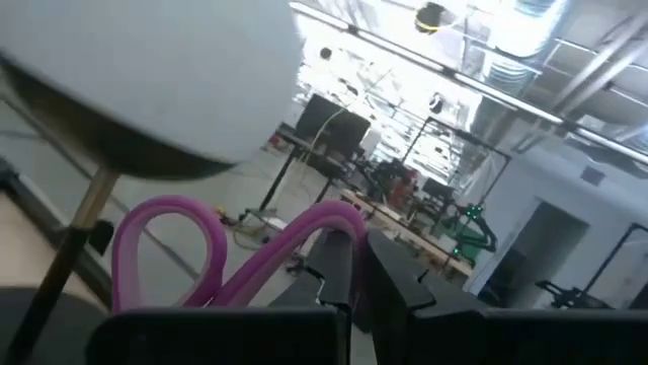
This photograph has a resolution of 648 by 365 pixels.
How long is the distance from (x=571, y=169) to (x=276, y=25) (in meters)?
4.768

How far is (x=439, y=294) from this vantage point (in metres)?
0.064

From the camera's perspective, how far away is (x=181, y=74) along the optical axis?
0.616 ft

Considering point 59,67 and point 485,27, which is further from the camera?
point 485,27

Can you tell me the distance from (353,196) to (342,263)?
292.6cm

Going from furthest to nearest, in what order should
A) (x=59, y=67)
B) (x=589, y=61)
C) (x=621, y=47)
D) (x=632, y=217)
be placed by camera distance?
(x=632, y=217) > (x=589, y=61) > (x=621, y=47) > (x=59, y=67)

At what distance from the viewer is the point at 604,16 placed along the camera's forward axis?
104.25 inches

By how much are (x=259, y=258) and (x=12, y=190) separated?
0.575m

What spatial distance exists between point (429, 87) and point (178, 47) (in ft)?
14.633

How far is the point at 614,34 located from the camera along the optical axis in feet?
9.020

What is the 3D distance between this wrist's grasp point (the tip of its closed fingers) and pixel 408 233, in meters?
2.801

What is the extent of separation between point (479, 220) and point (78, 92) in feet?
11.432

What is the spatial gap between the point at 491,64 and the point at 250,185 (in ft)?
10.265

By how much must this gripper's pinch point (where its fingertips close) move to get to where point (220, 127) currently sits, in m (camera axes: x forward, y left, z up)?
(0.093, 0.075, 0.054)

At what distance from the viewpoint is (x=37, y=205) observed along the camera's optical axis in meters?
0.466

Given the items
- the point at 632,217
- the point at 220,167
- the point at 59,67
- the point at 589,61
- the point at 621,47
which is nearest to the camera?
the point at 59,67

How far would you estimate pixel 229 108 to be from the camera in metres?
0.199

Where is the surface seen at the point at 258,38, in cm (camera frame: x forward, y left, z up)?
(21.1, 4.3, 9.5)

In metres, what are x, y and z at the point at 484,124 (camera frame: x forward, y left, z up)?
(4.170, -2.039, 0.780)

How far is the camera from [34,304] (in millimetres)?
265

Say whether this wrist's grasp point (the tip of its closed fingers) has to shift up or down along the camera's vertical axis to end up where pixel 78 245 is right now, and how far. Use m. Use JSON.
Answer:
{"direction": "down", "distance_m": 0.030}

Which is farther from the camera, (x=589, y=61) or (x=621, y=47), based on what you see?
(x=589, y=61)

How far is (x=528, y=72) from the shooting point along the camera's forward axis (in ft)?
11.004

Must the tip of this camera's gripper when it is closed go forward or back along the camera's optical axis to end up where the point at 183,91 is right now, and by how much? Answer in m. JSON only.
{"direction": "forward", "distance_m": 0.078}

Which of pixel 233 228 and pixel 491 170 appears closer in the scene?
pixel 233 228

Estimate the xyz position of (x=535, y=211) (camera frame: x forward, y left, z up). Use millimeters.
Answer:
(4095, -2645, -328)

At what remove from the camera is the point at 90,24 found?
17.1cm
